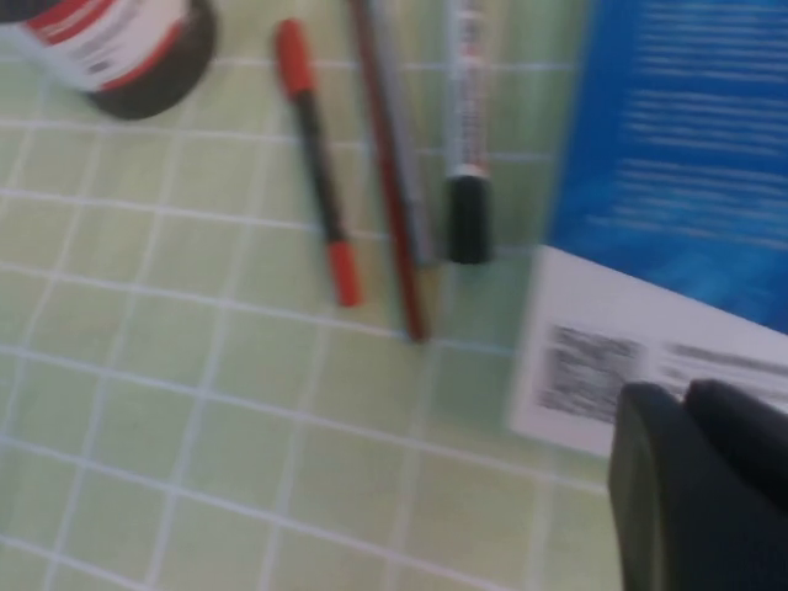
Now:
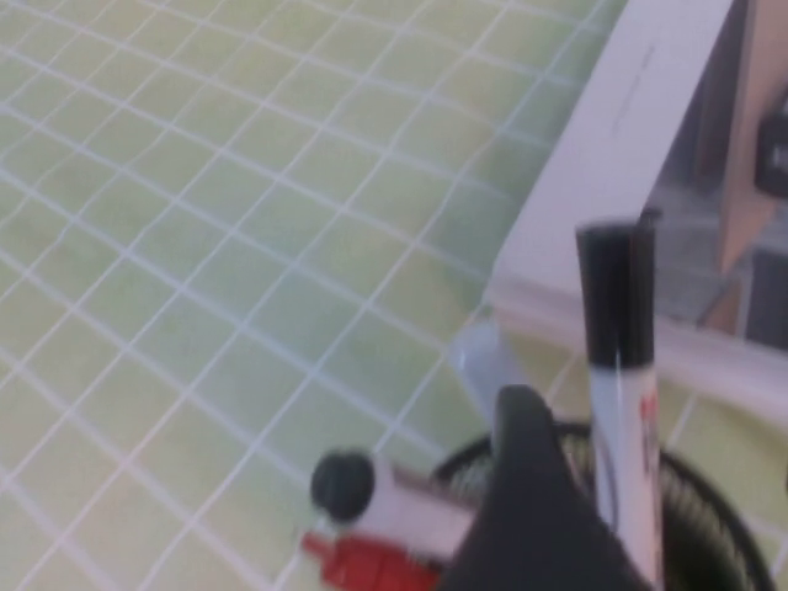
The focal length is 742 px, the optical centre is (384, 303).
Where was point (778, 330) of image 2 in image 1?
out of view
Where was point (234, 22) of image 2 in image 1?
out of view
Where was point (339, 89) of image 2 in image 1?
out of view
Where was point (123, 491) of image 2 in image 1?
out of view
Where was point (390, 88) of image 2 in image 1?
out of view
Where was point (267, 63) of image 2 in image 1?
out of view
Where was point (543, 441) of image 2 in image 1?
on the gripper
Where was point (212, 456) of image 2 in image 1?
out of view
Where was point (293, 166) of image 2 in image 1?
out of view
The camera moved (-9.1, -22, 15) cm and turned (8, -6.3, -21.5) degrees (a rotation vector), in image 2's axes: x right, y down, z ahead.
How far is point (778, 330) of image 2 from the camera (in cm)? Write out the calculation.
Same point in image 1: out of view, so can't triangulate
Depth ≈ 27.4 cm
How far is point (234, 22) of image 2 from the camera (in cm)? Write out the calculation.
Same point in image 1: out of view, so can't triangulate
Depth ≈ 49.2 cm
